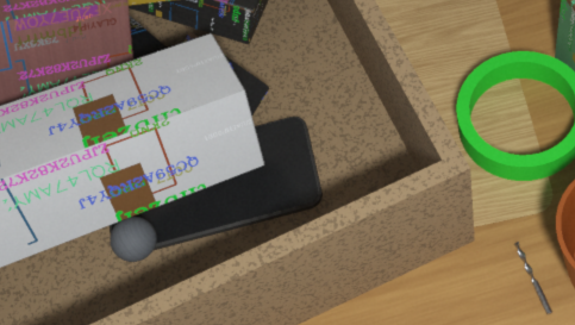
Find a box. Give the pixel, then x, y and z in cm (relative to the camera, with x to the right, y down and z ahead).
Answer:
(76, 158), at (-12.2, -0.2, 52.2)

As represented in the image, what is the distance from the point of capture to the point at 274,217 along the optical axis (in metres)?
0.632

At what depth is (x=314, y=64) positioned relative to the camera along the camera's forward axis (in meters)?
0.685

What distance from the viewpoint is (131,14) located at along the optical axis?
0.744m

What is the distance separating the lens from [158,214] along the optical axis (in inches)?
25.51

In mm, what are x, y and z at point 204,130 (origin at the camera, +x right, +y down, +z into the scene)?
(-51, -20, 542)

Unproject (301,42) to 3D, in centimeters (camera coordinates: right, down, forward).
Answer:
(1.2, -9.6, 69.7)

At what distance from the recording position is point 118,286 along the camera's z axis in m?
0.639

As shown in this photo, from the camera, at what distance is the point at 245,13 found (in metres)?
0.652

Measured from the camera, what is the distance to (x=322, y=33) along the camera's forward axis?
0.697 metres

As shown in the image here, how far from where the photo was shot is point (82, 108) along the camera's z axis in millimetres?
547
